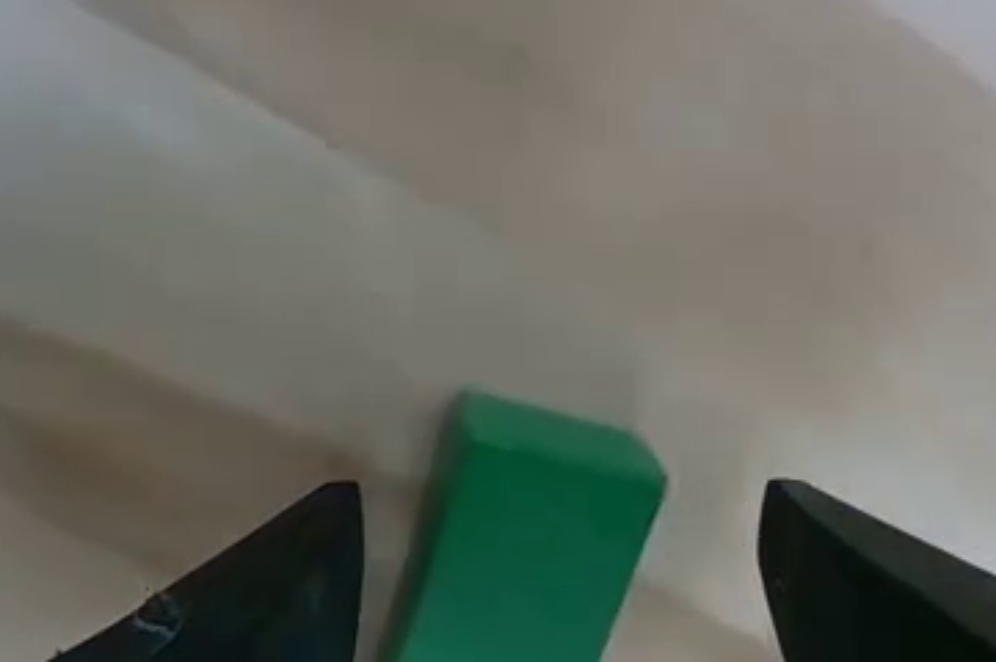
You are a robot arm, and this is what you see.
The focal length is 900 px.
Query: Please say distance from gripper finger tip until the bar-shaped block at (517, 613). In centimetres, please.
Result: 1.3 centimetres
